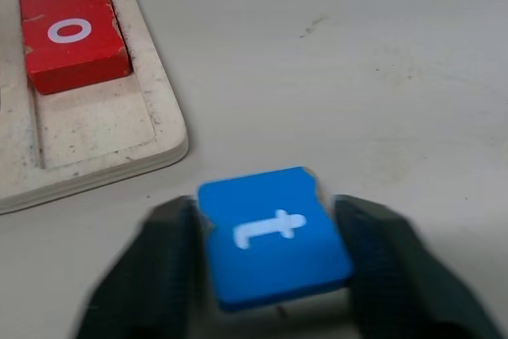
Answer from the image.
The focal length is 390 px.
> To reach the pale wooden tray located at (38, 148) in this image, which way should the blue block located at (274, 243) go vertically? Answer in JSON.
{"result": "up"}
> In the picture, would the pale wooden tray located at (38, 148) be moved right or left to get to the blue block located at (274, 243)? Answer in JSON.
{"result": "right"}
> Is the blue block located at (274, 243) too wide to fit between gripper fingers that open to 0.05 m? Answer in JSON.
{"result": false}
